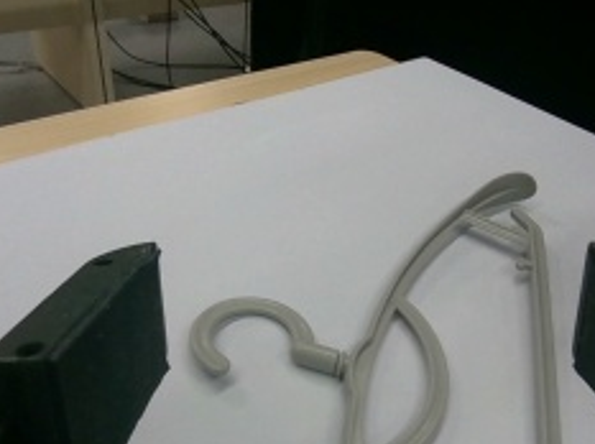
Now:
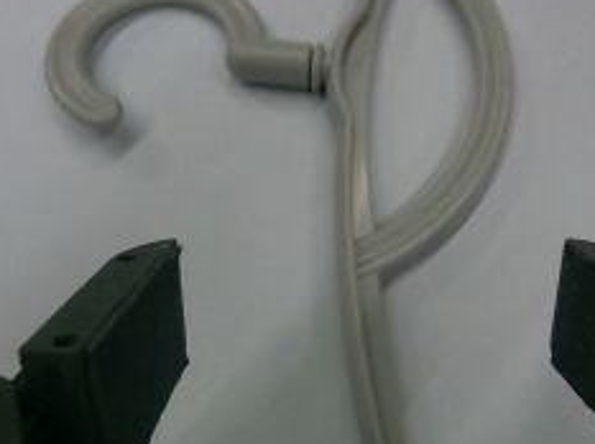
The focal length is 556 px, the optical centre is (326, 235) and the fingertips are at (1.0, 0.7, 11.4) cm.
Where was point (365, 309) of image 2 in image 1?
out of view
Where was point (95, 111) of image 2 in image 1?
[215, 363]
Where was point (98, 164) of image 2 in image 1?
[206, 394]
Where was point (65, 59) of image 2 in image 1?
[202, 331]
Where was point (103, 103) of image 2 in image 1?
[220, 359]
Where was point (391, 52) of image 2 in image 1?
[382, 362]
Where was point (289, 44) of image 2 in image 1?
[327, 348]
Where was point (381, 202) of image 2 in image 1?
out of view
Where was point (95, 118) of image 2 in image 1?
[214, 367]
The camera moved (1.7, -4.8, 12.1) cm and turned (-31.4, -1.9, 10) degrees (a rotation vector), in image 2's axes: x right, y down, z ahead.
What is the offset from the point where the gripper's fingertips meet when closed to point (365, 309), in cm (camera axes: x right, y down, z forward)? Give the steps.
Same point in image 1: out of view, so can't triangulate
Depth by eye: about 13.9 cm
Right of the camera = (x - centre x) * depth / focal length = (365 - 326) * 13.9 / 556 = 1.0 cm
Down from the camera = (y - centre y) * depth / focal length = (309 - 235) * 13.9 / 556 = 1.9 cm
From the fingertips = (right, down, depth) - fingertips = (1.0, 1.9, 13.9) - (1.0, 0.7, 11.4) = (0.0, 1.2, 2.5) cm
Between the fingers? no
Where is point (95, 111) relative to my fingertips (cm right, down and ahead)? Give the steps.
Same point in image 1: (215, 363)
Lens distortion: small
With the camera's turn undone = (215, 363) rotated by (31.4, 1.9, -10) degrees = (229, 68)
Shift in x = 229 - 95 = 134 px
Pixels from centre = 229 - 326 = -97 px
Depth = (focal length * move right - pixels from centre * move ahead) / shift = (556 * 1.7 - (-97) * 12.1) / 134 = (945.2 - (-1173.7)) / 134 = 2118.9 / 134 = 15.8 cm
Right of the camera = (x - centre x) * depth / focal length = (95 - 326) * 15.8 / 556 = -6.6 cm
Down from the camera = (y - centre y) * depth / focal length = (111 - 235) * 15.8 / 556 = -3.5 cm
From the fingertips = (right, down, depth) - fingertips = (-6.6, -3.5, 15.8) - (1.0, 0.7, 11.4) = (-7.6, -4.2, 4.4) cm
Between the fingers? no
